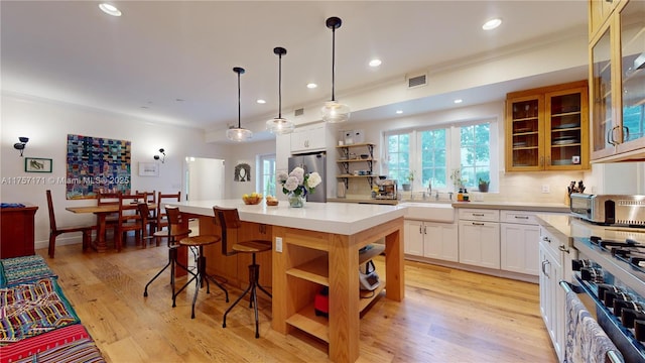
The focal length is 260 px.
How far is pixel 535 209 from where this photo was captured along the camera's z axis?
9.48ft

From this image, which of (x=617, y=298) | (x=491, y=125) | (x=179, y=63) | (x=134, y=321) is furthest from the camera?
(x=491, y=125)

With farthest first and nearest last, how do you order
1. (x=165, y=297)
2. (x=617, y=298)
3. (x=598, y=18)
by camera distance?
(x=165, y=297) → (x=598, y=18) → (x=617, y=298)

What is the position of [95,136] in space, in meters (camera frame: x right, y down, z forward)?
(-4.61, -0.91, 5.20)

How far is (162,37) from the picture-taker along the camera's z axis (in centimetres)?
264

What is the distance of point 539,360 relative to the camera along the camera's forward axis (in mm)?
1706

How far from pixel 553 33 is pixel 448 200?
234cm

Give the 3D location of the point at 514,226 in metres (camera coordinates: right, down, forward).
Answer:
(2.27, 0.53, 3.03)

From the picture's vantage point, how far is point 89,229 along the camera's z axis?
4418 mm

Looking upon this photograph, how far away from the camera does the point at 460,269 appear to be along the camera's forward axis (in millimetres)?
3436

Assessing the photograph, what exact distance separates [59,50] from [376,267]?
15.1 feet

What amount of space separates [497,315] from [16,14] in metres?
5.04

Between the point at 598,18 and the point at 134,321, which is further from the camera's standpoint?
the point at 134,321

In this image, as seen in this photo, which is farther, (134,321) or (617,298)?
(134,321)

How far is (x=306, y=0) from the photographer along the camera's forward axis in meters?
2.11

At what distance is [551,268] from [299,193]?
2.02 metres

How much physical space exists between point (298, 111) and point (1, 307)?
14.1 ft

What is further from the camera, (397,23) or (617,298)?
(397,23)

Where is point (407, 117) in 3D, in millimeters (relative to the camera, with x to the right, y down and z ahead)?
(1463, -1099, 4402)

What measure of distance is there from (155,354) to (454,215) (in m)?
3.42

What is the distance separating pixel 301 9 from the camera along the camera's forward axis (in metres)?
2.21

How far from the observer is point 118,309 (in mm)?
2383

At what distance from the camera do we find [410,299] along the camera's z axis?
2.58 metres
